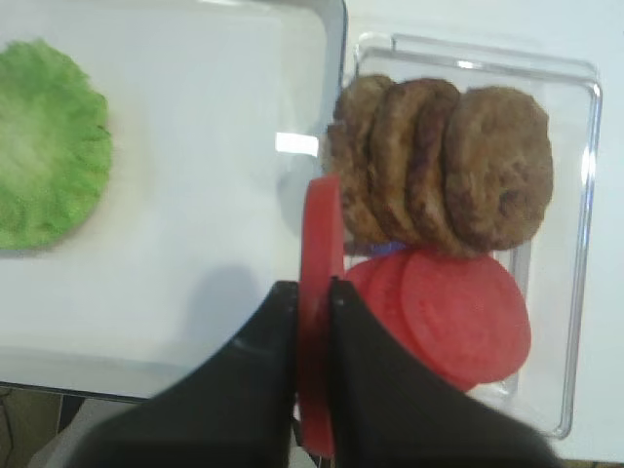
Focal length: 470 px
Prompt: Measured from the camera, is pixel column 599, row 299 farther than pixel column 447, row 319? Format: JSON
Response: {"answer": true}

Prompt: Measured from the camera, is the ruffled green lettuce leaf located at column 44, row 141 farther than the red round slice located at column 321, row 235? Format: JSON
Response: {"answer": true}

Prompt: Measured from the camera, is pixel column 146, row 176 farther than pixel column 326, row 338? Format: JSON
Response: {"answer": true}

Prompt: What's the camera depth reading for pixel column 206, row 213 in cm? Format: JSON
Response: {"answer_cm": 29.7}

Prompt: Work out how far the ruffled green lettuce leaf located at column 44, row 141 is from the red round slice located at column 321, row 235. [cm] Format: JSON
Response: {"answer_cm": 22.8}

Prompt: Please give distance of pixel column 128, row 143 from pixel column 206, row 213. [cm] Format: JSON
Response: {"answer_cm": 6.5}

Prompt: Based on this photo, what's the distance between pixel column 599, row 299 and pixel column 599, row 269 in cm? Format: JSON
Response: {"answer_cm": 1.9}

